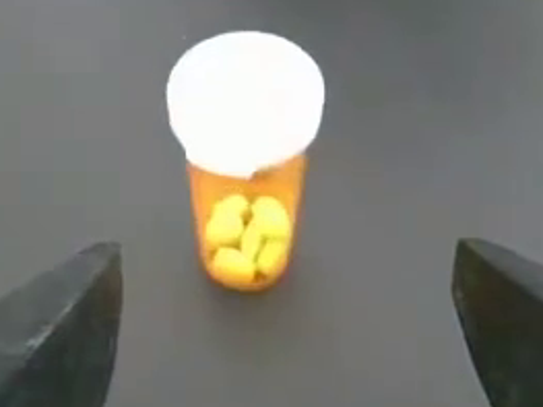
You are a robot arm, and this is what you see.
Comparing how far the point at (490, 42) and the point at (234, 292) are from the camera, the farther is the point at (490, 42).
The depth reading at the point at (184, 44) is 8.2 in.
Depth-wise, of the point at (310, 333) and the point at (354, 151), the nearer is the point at (310, 333).
